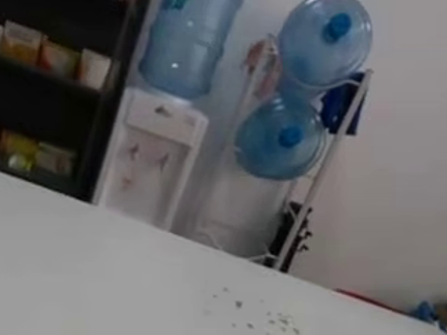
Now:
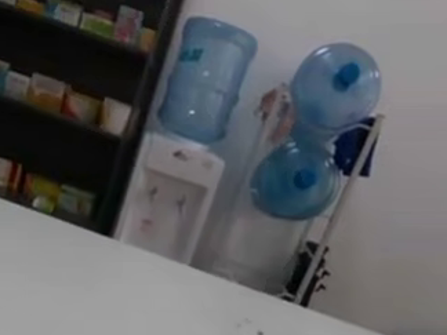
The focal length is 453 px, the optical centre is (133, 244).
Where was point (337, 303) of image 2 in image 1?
[318, 264]
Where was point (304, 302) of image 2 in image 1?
[286, 264]
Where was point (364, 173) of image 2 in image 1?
[351, 131]
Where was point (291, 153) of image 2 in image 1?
[277, 110]
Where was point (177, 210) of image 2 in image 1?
[159, 169]
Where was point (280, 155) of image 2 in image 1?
[266, 111]
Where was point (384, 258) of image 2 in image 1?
[366, 218]
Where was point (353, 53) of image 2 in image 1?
[345, 2]
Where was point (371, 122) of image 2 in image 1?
[360, 77]
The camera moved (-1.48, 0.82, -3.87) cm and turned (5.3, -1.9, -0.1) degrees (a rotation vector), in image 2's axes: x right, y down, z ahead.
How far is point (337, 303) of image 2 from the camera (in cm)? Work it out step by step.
Same point in image 1: (318, 264)
Lens distortion: small
Without the rotation = (318, 264) rotated by (-5.3, 1.9, 0.1) degrees = (337, 307)
Shift in y = 307 - 303 = 4 px, too small to triangulate
Estimated depth ≈ 200.4 cm
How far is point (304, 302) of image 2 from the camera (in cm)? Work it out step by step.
Same point in image 1: (286, 264)
Lens distortion: small
Without the rotation = (286, 264) rotated by (-5.3, 1.9, 0.1) degrees = (304, 307)
Shift in y = 307 - 302 = 5 px, too small to triangulate
Estimated depth ≈ 189.7 cm
